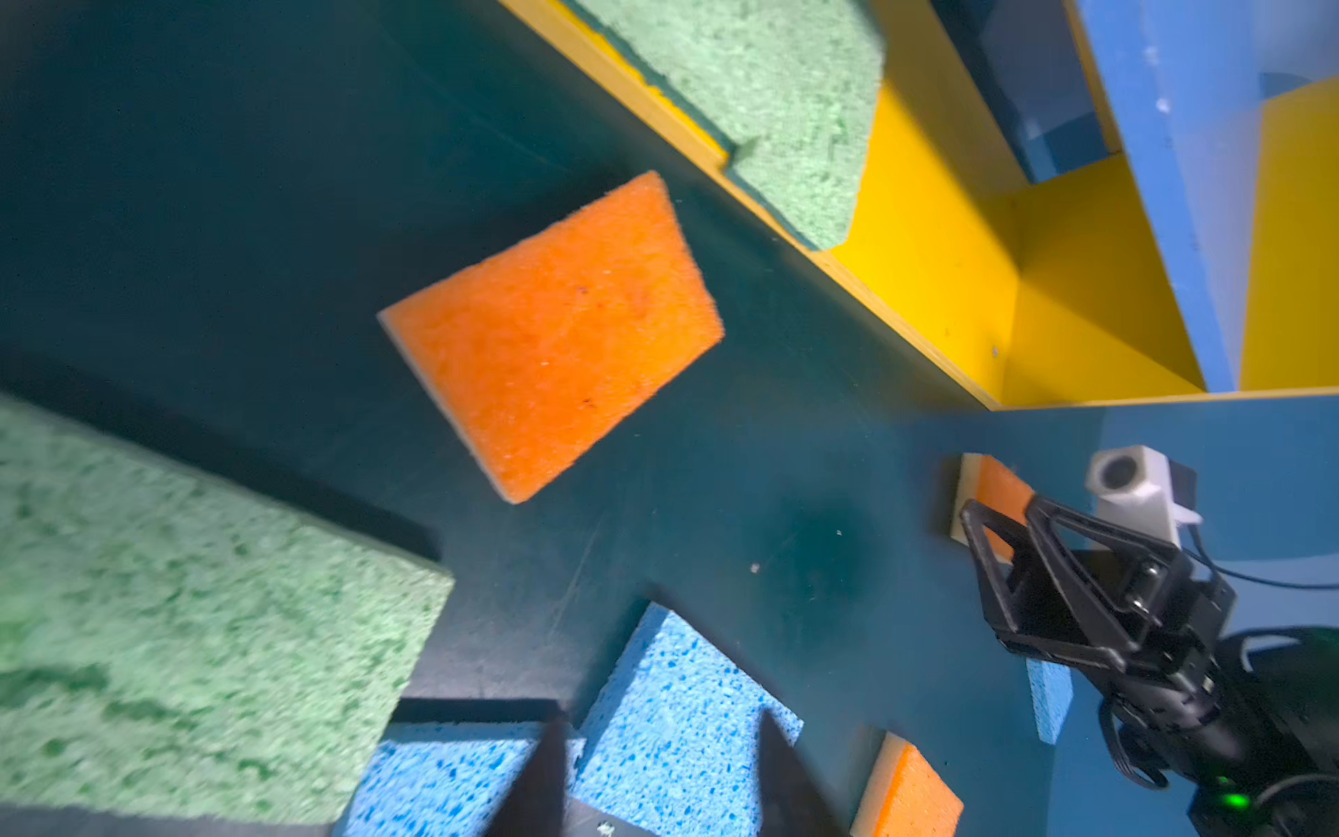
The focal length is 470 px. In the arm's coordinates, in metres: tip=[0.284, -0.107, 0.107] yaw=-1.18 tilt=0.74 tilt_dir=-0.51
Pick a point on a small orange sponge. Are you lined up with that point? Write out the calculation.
Small orange sponge: pixel (541, 344)
Going straight down, the gripper lands at: (498, 592)
Offset right in the image ≈ 0.008 m
Offset up in the image ≈ 0.083 m
Image right, in the arm's axes = (cos(yaw), sin(yaw)) = (cos(-1.18), sin(-1.18)) = (0.381, -0.925)
Image up, in the arm's axes = (-sin(yaw), cos(yaw)) = (0.925, 0.381)
Move = offset right × image right + offset up × image up = 0.008 × (0.381, -0.925) + 0.083 × (0.925, 0.381) = (0.080, 0.024) m
Target = tip + move = (0.284, -0.107) + (0.080, 0.024) = (0.364, -0.083) m
Distance to move = √(0.080² + 0.024²) = 0.084 m
Lined up (within 0.02 m)? 0.084 ≥ 0.02, so no
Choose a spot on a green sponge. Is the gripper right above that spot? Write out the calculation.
Green sponge: pixel (211, 637)
Going straight down, the gripper lands at: (498, 592)
Offset right in the image ≈ -0.077 m
Offset up in the image ≈ 0.007 m, after correcting for the viewing angle (in raw pixels, the point is below the landing spot)
Image right, in the arm's axes = (cos(yaw), sin(yaw)) = (cos(-1.18), sin(-1.18)) = (0.381, -0.925)
Image up, in the arm's axes = (-sin(yaw), cos(yaw)) = (0.925, 0.381)
Move = offset right × image right + offset up × image up = -0.077 × (0.381, -0.925) + 0.007 × (0.925, 0.381) = (-0.023, 0.074) m
Target = tip + move = (0.284, -0.107) + (-0.023, 0.074) = (0.261, -0.033) m
Distance to move = √((-0.023)² + 0.074²) = 0.077 m
Lined up (within 0.02 m)? 0.077 ≥ 0.02, so no
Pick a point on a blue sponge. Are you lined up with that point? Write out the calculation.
Blue sponge: pixel (667, 768)
Going straight down, the gripper lands at: (498, 592)
Offset right in the image ≈ 0.068 m
Offset up in the image ≈ -0.083 m
Image right, in the arm's axes = (cos(yaw), sin(yaw)) = (cos(-1.18), sin(-1.18)) = (0.381, -0.925)
Image up, in the arm's axes = (-sin(yaw), cos(yaw)) = (0.925, 0.381)
Move = offset right × image right + offset up × image up = 0.068 × (0.381, -0.925) + (-0.083) × (0.925, 0.381) = (-0.051, -0.095) m
Target = tip + move = (0.284, -0.107) + (-0.051, -0.095) = (0.233, -0.202) m
Distance to move = √((-0.051)² + (-0.095)²) = 0.108 m
Lined up (within 0.02 m)? 0.108 ≥ 0.02, so no
